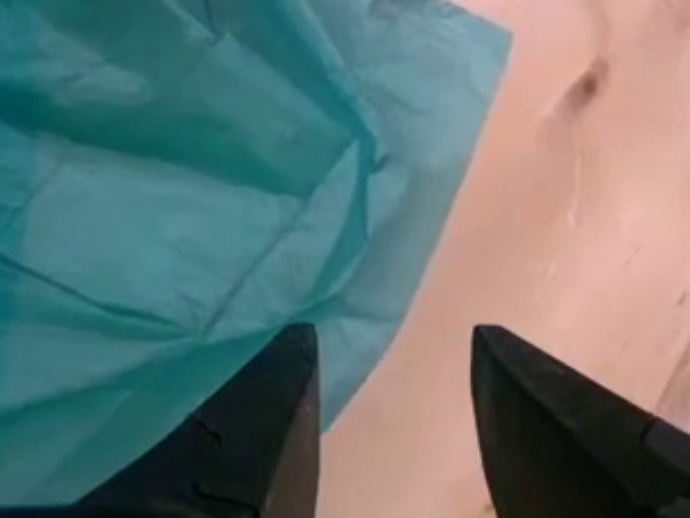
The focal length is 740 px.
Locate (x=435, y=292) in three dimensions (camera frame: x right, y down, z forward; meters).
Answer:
(0.022, 0.008, 0.178)

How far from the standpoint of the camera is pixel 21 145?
12.9 centimetres

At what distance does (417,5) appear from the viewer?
0.184 m

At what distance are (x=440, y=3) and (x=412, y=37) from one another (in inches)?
0.58

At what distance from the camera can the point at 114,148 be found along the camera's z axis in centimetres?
13.8

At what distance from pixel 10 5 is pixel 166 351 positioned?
0.229ft

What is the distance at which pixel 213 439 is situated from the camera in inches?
2.72

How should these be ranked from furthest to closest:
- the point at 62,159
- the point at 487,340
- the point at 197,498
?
the point at 62,159 → the point at 487,340 → the point at 197,498

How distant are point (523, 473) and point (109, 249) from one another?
0.283ft

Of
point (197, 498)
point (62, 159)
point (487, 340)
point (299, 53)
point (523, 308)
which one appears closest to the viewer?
point (197, 498)

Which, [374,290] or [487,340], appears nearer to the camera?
[487,340]

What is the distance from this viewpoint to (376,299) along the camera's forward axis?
168 mm

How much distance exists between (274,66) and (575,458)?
0.370 feet

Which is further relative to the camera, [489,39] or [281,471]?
[489,39]

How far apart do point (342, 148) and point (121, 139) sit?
51 millimetres

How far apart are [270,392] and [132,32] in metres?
0.091

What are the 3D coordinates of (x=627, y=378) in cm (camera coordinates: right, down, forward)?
(8.2, 3.5, 21.5)

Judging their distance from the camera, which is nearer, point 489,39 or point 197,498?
point 197,498

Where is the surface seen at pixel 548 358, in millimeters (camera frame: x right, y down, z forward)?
(25, 12, 92)

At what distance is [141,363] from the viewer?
0.137 m

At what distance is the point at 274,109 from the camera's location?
6.19 inches

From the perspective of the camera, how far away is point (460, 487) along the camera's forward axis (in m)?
0.176

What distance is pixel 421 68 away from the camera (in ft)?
0.600
